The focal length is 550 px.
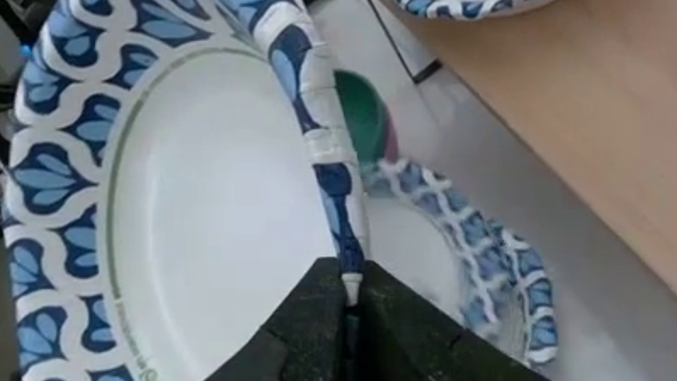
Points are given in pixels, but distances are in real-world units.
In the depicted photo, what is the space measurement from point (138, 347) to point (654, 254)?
228mm

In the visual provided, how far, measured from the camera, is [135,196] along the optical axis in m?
0.186

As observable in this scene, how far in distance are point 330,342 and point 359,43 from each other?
634 millimetres

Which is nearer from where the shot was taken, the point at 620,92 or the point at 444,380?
the point at 444,380

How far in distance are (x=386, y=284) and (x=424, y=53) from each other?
0.552 m

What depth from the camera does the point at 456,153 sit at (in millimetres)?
521

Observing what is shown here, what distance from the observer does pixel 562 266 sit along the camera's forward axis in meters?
0.422

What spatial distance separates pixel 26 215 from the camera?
17.8 cm

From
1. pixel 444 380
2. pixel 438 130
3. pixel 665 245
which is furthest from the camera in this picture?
pixel 438 130

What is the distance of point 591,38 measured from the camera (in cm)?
33.8

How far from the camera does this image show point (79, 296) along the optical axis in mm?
180

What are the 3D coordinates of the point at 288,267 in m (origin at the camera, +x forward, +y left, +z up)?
(0.150, 0.014, -0.021)

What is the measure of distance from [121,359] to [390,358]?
0.438 feet

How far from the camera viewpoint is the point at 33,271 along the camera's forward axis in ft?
0.580

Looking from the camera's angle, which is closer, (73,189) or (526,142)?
(73,189)

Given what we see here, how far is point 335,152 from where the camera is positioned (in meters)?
0.095

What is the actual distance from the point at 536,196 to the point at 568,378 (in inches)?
5.75

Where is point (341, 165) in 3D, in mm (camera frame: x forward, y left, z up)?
(95, 0, 4)

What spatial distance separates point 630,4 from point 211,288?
0.307 meters

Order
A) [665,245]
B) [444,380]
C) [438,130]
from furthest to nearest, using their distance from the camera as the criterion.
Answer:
[438,130] > [665,245] > [444,380]

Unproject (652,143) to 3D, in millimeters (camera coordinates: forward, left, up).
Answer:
(283, -153, 23)

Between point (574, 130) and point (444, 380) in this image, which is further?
point (574, 130)

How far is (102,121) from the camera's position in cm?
18.0
